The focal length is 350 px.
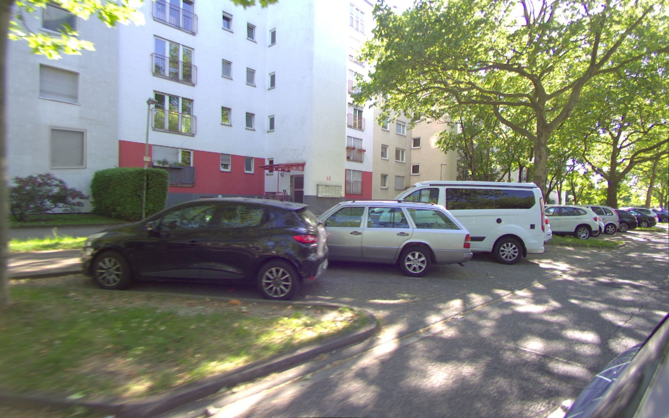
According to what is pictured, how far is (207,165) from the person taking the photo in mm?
20285

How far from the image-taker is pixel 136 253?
5.15 meters

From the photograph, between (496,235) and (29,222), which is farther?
(29,222)

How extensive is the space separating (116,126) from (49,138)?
2646 mm

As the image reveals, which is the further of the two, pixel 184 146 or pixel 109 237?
pixel 184 146

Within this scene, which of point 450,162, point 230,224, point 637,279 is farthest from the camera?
point 450,162

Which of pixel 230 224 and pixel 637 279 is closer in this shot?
pixel 230 224

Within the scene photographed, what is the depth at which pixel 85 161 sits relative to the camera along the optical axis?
1578cm

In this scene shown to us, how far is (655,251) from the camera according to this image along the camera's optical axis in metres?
12.2

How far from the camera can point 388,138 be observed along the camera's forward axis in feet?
111

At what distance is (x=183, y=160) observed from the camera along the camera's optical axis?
2307 centimetres

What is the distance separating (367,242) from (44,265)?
5.98m

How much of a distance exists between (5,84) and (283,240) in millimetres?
3492

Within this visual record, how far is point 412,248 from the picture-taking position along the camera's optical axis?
6.92 meters

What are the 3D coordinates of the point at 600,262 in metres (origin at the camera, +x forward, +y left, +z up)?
(9.64, -7.55, -1.53)

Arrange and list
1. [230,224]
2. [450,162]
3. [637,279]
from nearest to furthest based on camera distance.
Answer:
[230,224], [637,279], [450,162]

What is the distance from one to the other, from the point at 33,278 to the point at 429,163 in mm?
34295

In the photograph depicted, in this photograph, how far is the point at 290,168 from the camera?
19863 mm

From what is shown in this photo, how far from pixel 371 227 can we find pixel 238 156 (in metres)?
16.4

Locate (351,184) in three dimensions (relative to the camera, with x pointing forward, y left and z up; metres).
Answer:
(29.99, -1.86, 1.71)

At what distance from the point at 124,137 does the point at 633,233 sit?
2802 cm

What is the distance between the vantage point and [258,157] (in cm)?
2280

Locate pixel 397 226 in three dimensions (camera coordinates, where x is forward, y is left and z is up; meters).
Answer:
(8.49, -1.66, -0.50)
